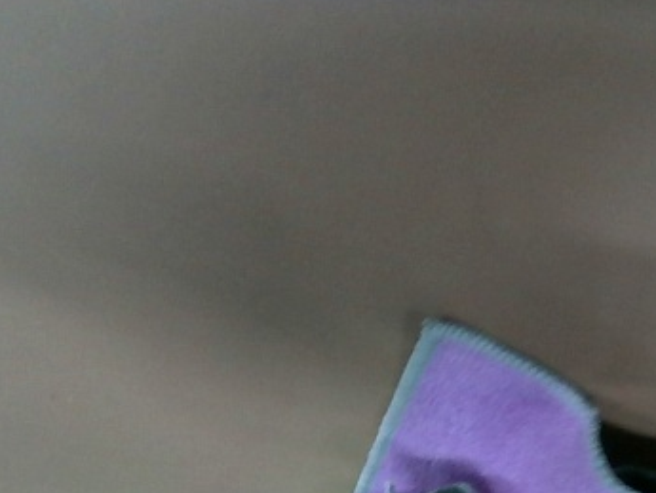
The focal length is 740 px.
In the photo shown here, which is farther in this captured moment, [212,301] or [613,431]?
[212,301]

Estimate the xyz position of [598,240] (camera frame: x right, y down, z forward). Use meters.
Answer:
(0.071, -0.002, 0.188)

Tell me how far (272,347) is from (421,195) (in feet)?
0.298

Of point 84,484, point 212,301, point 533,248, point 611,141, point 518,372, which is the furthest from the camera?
point 84,484

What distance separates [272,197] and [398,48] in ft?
0.210

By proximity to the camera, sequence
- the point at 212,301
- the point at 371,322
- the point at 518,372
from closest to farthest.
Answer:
the point at 518,372, the point at 371,322, the point at 212,301

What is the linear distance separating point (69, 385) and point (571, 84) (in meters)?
0.256

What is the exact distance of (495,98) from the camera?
0.180 metres

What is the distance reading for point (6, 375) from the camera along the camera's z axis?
0.352 metres

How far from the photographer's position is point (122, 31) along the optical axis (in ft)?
0.719

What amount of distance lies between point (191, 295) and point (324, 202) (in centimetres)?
7.3

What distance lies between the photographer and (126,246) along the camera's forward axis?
268 mm

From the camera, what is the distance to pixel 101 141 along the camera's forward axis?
246mm

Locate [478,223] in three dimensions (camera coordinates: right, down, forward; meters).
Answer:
(0.042, -0.006, 0.201)

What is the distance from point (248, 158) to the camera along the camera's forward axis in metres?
0.224

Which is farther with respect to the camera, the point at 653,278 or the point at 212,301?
the point at 212,301

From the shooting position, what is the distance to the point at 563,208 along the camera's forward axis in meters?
0.187

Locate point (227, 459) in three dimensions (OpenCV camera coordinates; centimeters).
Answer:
(-4.3, 9.1, 31.7)

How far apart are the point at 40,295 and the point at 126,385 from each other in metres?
0.049

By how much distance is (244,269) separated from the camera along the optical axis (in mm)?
250

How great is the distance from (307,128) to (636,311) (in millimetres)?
104

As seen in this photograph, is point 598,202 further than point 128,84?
No

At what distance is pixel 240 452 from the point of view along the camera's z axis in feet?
1.019
